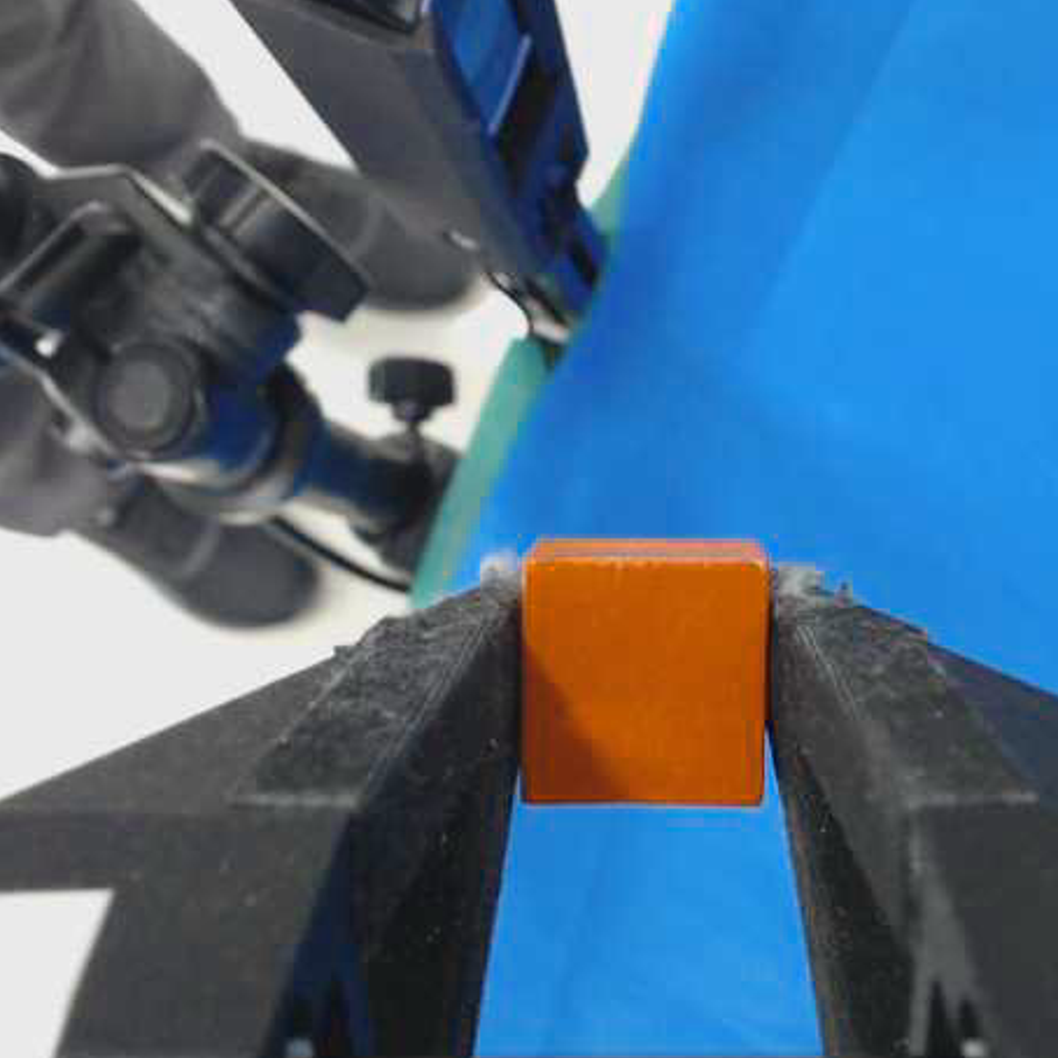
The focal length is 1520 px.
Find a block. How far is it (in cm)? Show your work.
Pixel: (646, 669)
Endpoints: (523, 673), (770, 673)
Size in pixels = 770 - 523 = 247 px
True size ~ 2.3 cm
Depth = focal length * true size / size in pixels = 1520 * 2.3 / 247 = 14.2 cm
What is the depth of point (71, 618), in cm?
131.9
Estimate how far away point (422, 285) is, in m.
1.199
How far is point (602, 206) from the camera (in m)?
0.418
